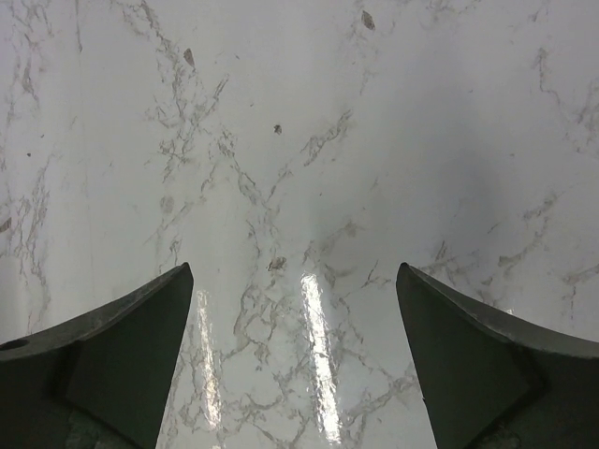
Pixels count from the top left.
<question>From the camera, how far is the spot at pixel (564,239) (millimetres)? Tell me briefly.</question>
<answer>The range from the camera to the spot at pixel (564,239) is 164 mm.</answer>
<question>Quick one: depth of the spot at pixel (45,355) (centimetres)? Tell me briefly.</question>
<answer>The spot at pixel (45,355) has a depth from the camera of 7 cm.</answer>
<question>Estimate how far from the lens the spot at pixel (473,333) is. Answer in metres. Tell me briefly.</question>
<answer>The distance between the lens and the spot at pixel (473,333) is 0.09 m.</answer>
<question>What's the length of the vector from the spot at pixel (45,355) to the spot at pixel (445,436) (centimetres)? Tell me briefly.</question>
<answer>The spot at pixel (45,355) and the spot at pixel (445,436) are 10 cm apart.</answer>
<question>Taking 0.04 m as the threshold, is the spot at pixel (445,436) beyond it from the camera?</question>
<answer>yes</answer>
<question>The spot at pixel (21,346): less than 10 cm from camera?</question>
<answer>yes</answer>
